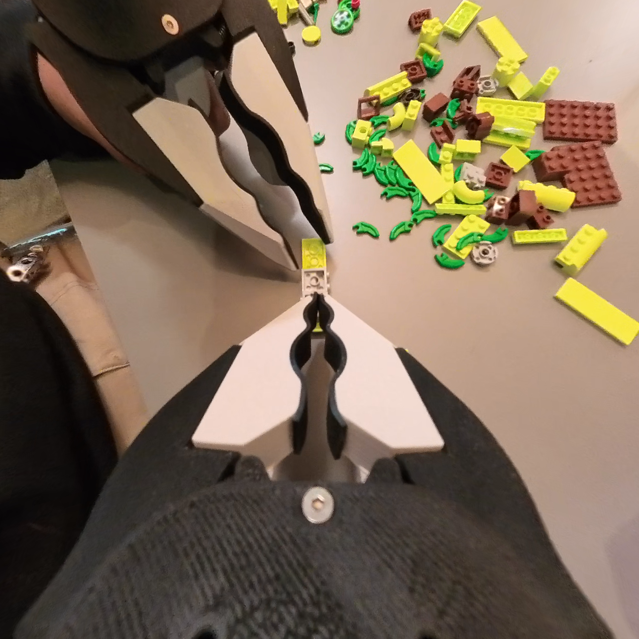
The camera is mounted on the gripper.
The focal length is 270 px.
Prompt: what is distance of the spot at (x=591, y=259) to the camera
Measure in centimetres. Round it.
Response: About 18 centimetres.

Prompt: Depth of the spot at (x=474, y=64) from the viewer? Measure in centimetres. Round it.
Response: Looks like 21 centimetres.

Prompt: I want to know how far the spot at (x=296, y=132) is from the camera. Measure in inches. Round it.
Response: Roughly 6 inches.

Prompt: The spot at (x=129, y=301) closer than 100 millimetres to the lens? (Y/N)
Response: N

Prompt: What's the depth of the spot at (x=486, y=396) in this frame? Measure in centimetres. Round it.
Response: I'd say 16 centimetres.

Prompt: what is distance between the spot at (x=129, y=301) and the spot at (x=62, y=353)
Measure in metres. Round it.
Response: ~0.05 metres

